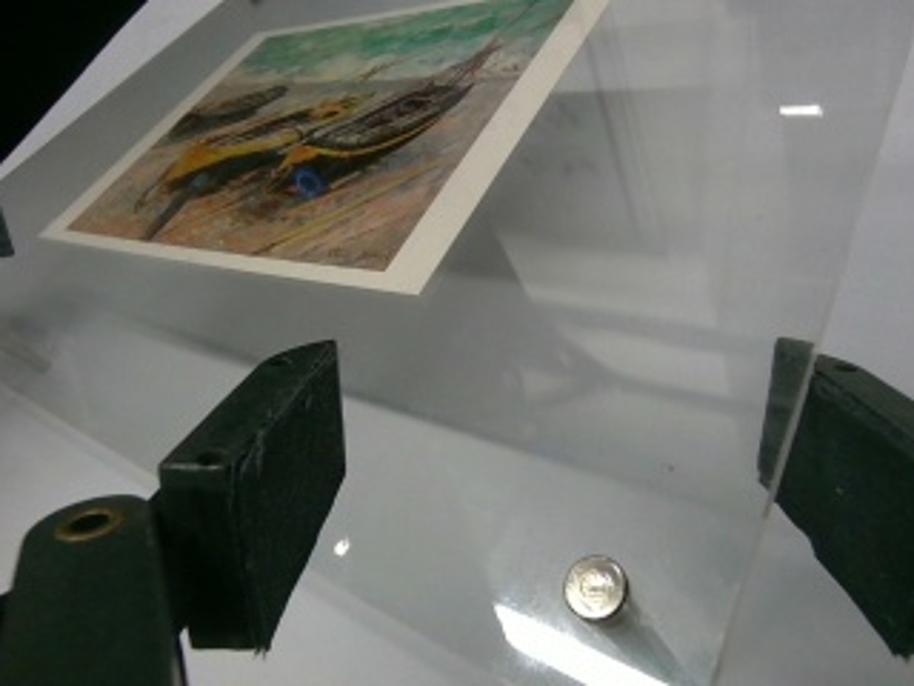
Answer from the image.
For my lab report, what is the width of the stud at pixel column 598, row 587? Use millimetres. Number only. 14
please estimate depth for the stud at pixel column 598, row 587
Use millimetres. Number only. 132
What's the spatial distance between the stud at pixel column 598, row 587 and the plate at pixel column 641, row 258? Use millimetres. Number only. 88
